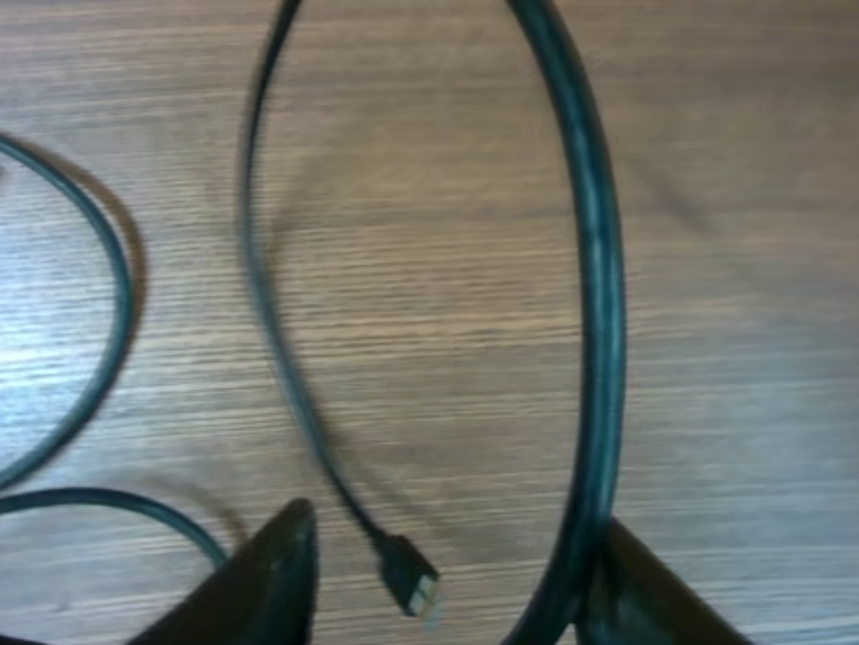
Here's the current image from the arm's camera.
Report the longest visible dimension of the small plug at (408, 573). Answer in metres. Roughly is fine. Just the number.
0.03
